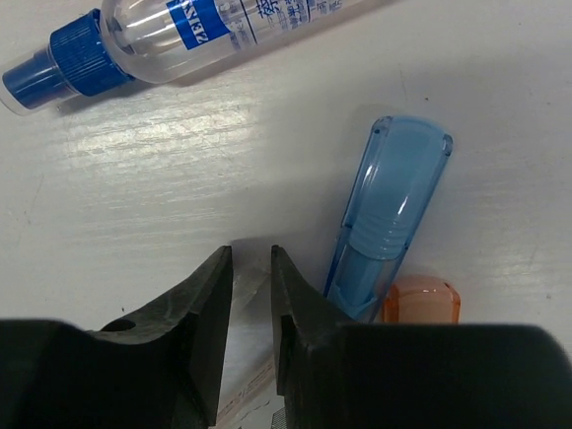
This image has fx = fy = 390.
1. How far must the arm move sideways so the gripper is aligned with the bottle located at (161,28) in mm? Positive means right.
-24
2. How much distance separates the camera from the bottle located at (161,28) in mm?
110
